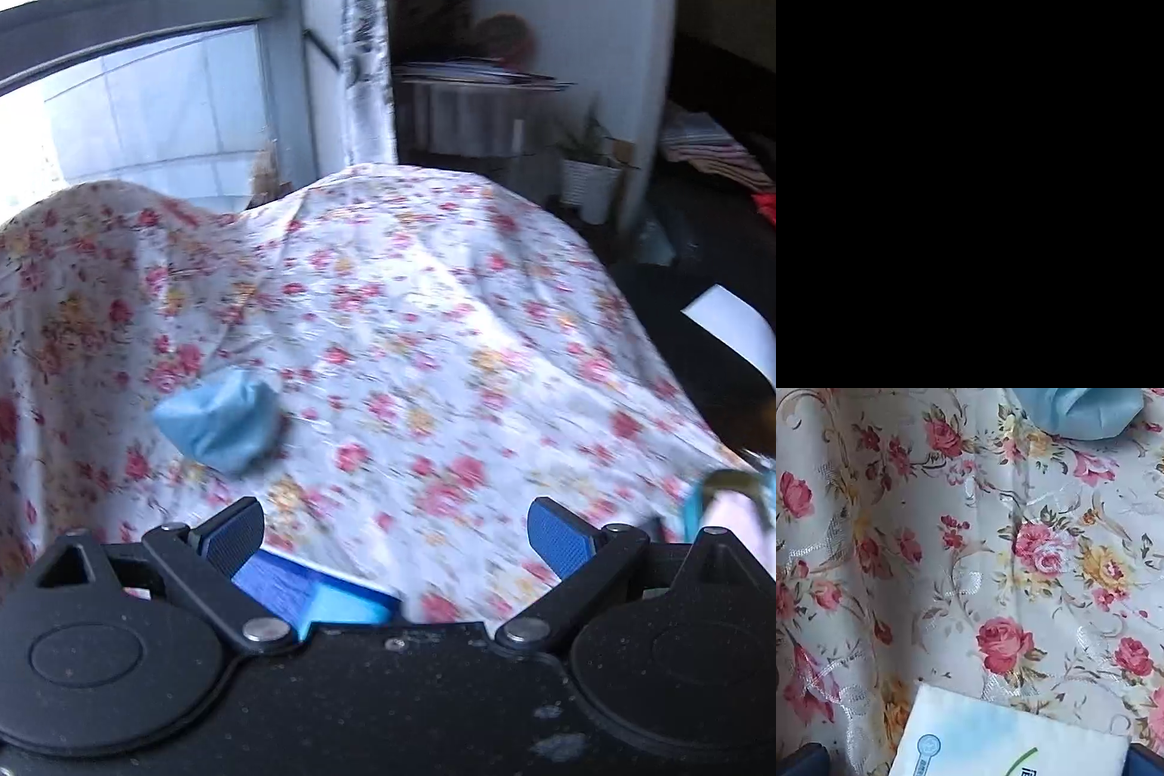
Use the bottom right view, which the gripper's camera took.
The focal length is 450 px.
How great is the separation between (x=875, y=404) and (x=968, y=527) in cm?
7.7

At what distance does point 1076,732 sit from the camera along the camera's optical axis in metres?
0.132

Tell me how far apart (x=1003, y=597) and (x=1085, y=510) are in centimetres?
6.5

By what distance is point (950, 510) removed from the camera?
0.210 meters

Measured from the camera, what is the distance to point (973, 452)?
22.8 centimetres

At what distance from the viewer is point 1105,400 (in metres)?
0.221

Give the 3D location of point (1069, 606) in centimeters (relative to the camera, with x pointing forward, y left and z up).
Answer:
(18.7, -4.2, -1.0)

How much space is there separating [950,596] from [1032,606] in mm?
35

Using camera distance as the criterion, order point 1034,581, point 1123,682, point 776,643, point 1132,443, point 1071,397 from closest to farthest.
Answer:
point 776,643, point 1123,682, point 1034,581, point 1071,397, point 1132,443

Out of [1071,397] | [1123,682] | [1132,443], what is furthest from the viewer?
[1132,443]

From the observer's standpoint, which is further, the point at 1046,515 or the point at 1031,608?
the point at 1046,515

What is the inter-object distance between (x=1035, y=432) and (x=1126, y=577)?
101 mm

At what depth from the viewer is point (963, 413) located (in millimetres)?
237

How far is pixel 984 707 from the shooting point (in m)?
0.138

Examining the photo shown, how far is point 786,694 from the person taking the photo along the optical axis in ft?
0.461

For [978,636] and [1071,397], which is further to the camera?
[1071,397]

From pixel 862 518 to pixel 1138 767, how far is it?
0.458 feet

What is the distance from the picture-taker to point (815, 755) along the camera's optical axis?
11.6 cm

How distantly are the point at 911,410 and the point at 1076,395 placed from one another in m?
0.085

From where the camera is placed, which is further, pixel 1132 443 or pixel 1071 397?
pixel 1132 443

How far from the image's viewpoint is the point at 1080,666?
17.3 centimetres

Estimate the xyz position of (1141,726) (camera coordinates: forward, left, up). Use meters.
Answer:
(0.158, -0.067, -0.055)

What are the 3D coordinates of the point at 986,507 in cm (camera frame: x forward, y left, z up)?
(21.4, -0.8, 3.6)
